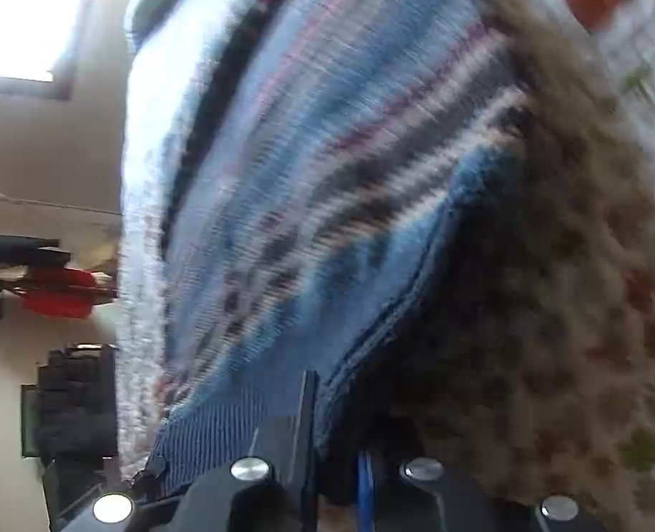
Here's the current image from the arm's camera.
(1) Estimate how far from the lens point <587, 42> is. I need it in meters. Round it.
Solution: 0.11
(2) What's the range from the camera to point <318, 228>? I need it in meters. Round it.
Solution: 0.22
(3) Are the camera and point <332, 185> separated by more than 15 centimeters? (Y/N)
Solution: Y
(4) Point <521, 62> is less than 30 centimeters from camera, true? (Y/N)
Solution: Y
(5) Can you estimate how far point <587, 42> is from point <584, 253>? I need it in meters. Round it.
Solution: 0.07
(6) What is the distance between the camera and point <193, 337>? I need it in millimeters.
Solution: 425
